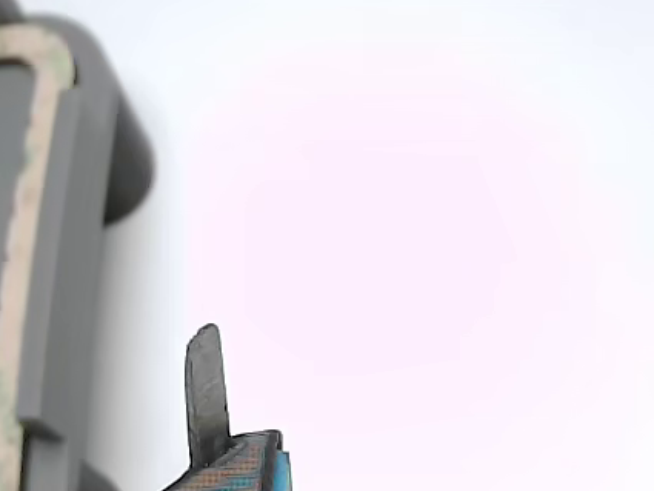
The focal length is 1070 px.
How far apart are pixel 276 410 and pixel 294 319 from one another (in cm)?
2.8

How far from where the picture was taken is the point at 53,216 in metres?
0.25

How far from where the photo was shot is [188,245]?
0.32 meters

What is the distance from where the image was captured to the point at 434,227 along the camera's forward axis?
31.4 centimetres

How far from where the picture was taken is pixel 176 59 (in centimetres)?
35.3

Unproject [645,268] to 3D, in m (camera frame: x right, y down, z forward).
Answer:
(0.093, 0.007, 0.301)

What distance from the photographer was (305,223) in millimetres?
320

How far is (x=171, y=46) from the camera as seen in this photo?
0.35 m

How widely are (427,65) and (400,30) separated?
17mm

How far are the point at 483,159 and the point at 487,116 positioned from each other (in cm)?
1.6

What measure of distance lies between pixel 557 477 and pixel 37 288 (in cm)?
14.5

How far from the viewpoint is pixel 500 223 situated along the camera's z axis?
1.025ft

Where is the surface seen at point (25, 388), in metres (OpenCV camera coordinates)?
(-0.069, 0.032, 0.230)

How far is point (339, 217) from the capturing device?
319 millimetres

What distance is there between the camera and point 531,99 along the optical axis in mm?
330

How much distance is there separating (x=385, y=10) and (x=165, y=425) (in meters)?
0.16

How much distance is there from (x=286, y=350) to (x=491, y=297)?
60mm

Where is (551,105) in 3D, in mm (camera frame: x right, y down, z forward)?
(71, -44, 328)
